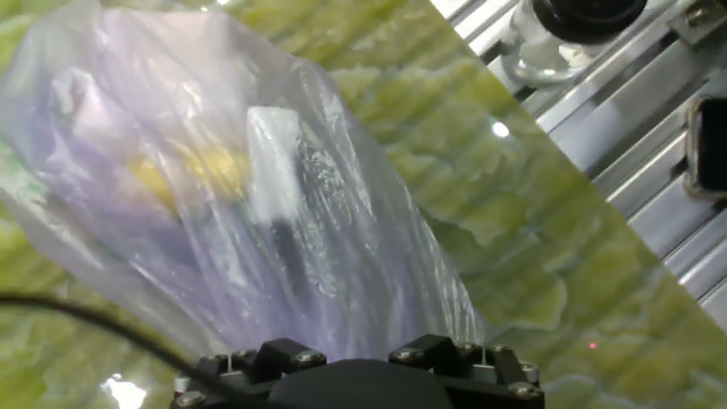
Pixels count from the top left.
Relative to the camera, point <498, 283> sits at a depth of 38.7 centimetres.
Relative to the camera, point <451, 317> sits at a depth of 27.6 centimetres.
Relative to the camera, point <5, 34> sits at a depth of 41.6 centimetres.
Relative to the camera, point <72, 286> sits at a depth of 39.8 centimetres.
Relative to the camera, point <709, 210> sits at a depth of 38.9 centimetres.
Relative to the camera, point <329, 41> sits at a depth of 40.8 centimetres.
